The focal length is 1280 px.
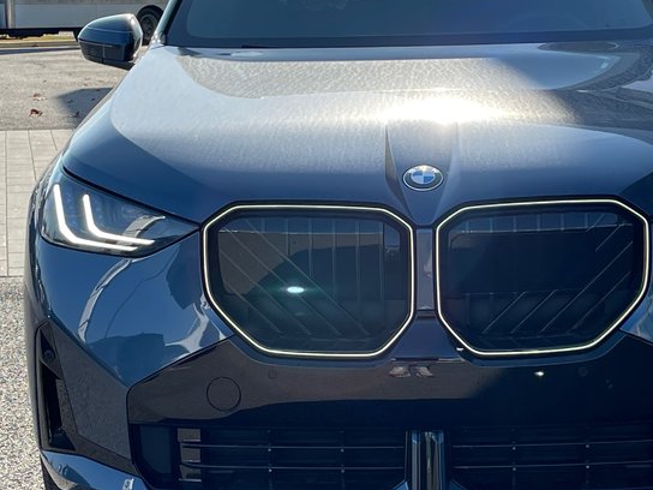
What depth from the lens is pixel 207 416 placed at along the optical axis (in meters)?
2.53

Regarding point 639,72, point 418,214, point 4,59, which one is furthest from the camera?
point 4,59

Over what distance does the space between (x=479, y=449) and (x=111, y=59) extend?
229 centimetres

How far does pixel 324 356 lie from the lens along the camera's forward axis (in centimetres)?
247

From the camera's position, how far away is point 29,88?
15.7m

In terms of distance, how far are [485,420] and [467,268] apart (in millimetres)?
295

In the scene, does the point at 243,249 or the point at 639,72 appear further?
the point at 639,72

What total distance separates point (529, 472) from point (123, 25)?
2.41 m

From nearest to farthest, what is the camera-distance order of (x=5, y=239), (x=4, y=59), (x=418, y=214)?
(x=418, y=214) < (x=5, y=239) < (x=4, y=59)

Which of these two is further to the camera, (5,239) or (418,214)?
(5,239)

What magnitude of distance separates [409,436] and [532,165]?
588 mm

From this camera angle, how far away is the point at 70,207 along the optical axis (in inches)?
108

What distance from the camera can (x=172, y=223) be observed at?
2569mm

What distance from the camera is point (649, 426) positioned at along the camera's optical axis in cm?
251

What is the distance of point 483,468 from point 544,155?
638mm

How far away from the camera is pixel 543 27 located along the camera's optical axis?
372 centimetres

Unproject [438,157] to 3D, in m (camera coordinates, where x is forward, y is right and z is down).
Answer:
(2.58, 0.23, -0.18)

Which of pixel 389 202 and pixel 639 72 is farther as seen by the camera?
pixel 639 72

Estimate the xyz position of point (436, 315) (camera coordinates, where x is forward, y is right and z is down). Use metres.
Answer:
(2.46, 0.21, 0.13)

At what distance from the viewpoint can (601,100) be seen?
290cm

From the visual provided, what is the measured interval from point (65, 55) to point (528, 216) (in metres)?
22.6

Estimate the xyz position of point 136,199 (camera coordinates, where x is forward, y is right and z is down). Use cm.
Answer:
(262, -39, -9)

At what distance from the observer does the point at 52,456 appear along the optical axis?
2.76 meters
